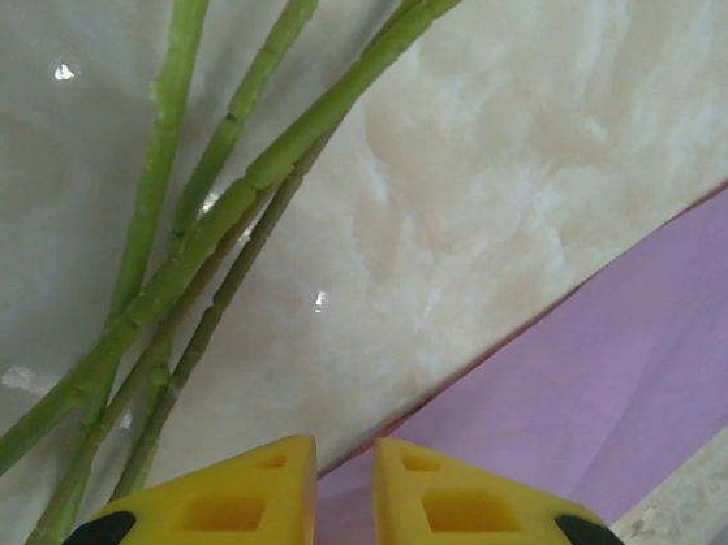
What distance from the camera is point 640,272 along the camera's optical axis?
235mm

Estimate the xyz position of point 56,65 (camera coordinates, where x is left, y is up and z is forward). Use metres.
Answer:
(0.054, 0.037, 0.087)

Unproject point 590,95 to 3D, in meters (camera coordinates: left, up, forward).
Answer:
(-0.071, 0.056, 0.164)

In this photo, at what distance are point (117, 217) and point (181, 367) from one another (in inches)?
1.52

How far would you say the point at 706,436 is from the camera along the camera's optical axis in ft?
1.388

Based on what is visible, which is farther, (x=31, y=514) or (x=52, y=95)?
(x=31, y=514)

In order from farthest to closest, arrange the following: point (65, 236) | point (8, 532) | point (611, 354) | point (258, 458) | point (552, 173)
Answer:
point (611, 354) > point (552, 173) > point (8, 532) > point (65, 236) > point (258, 458)

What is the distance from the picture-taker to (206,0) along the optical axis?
91 millimetres

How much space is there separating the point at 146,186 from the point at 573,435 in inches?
10.35

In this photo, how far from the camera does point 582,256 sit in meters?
0.204

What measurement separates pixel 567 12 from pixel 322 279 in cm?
10.0

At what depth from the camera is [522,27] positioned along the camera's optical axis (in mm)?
138

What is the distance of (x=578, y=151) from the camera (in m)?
0.174

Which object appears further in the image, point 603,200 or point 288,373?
point 603,200

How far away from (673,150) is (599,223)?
42 millimetres

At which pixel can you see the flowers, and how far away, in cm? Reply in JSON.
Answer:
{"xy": [253, 173], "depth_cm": 9.9}

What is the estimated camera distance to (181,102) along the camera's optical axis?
0.303 feet

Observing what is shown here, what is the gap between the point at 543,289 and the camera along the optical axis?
0.657ft
